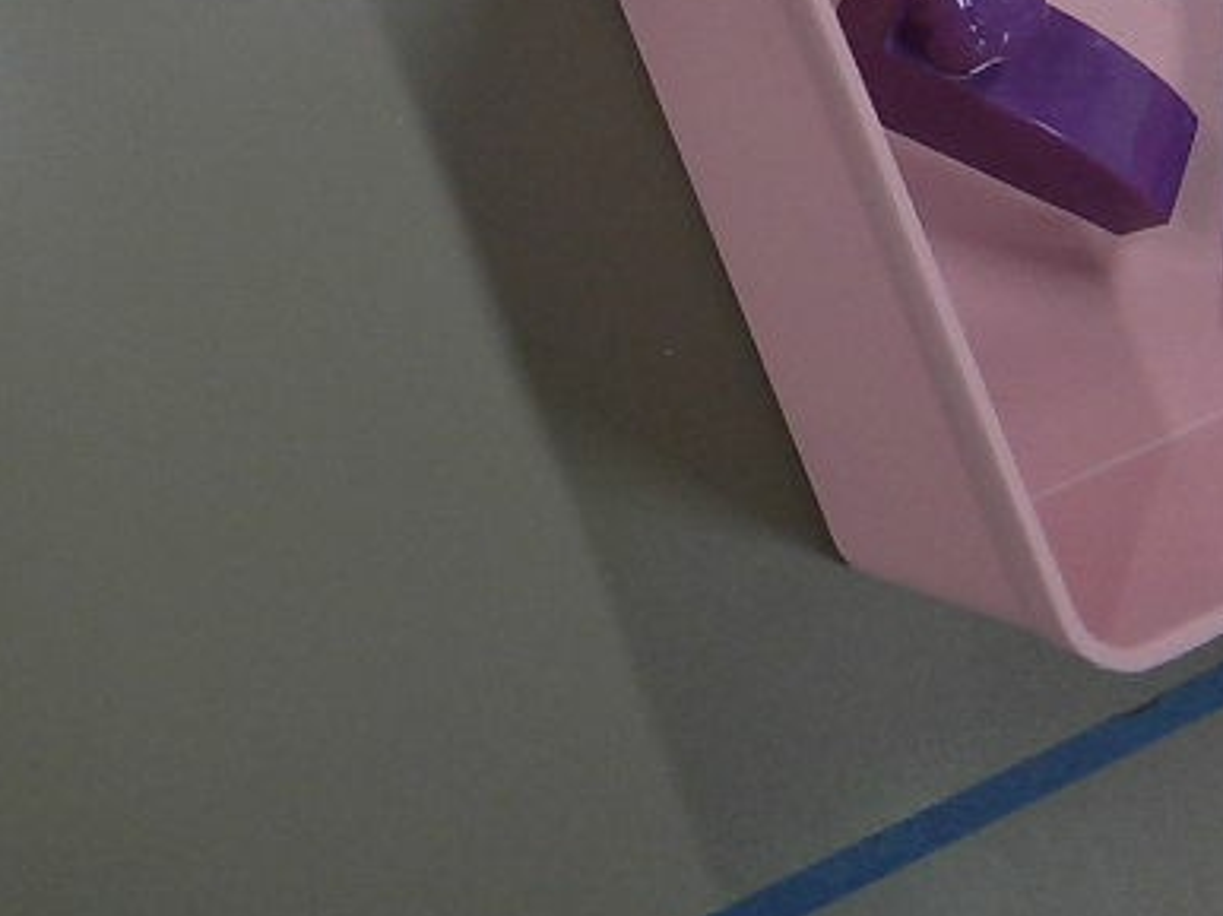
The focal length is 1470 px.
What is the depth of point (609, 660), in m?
0.354
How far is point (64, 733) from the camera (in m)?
0.329
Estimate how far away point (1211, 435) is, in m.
0.389
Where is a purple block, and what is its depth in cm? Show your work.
Pixel: (974, 64)
Opposite edges: (978, 166), (1051, 11)
Apparent size = √((1051 - 978)² + (166 - 11)²) = 171 px
True size ≈ 4.2 cm
Distance = focal length · true size / apparent size = 1470 · 4.2 / 171 = 36.1 cm
